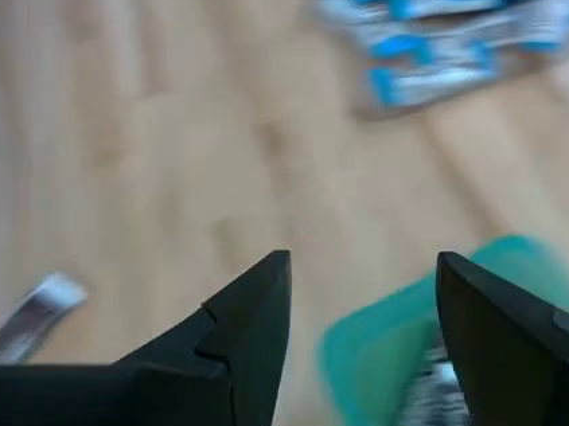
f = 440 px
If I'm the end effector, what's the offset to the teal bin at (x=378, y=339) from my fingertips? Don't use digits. right: two centimetres / down: eleven centimetres / forward: twelve centimetres
